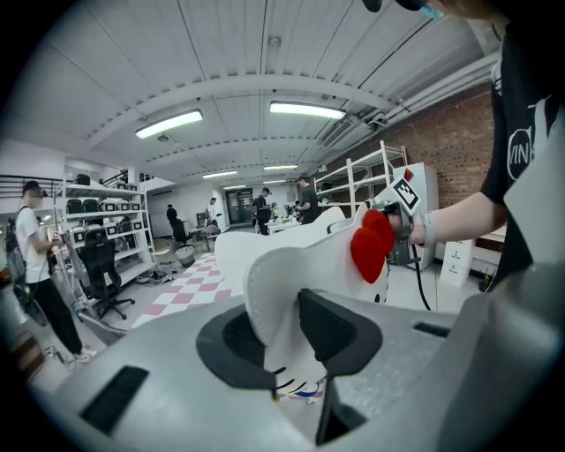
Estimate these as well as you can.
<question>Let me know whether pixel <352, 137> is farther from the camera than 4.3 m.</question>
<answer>No.</answer>
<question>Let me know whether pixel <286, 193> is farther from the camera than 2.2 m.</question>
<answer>Yes.</answer>
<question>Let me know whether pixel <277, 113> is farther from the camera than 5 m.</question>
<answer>No.</answer>
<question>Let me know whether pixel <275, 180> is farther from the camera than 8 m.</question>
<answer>No.</answer>
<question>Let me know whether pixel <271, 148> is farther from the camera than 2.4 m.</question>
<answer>Yes.</answer>
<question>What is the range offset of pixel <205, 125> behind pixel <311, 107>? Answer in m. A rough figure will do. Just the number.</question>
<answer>0.5</answer>
